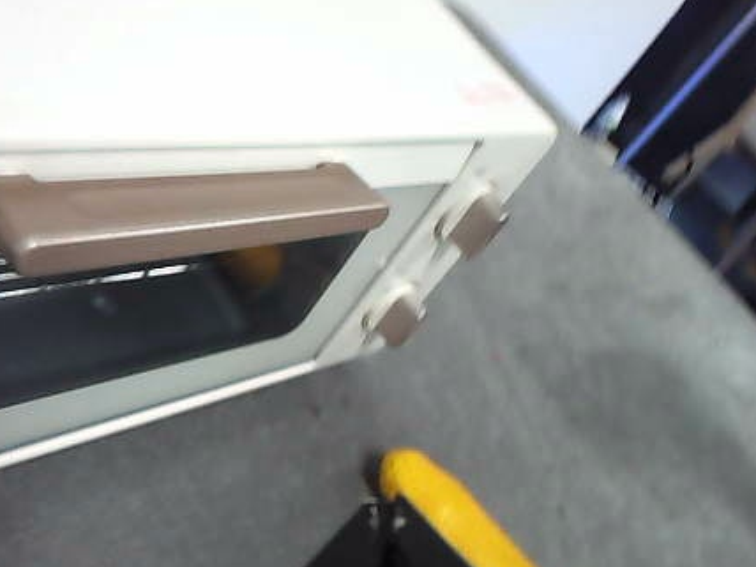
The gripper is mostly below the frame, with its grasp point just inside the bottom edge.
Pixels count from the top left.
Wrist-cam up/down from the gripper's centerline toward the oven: up
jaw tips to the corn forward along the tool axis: 269 mm
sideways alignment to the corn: 45 mm right
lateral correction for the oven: 81 mm left
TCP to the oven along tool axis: 164 mm
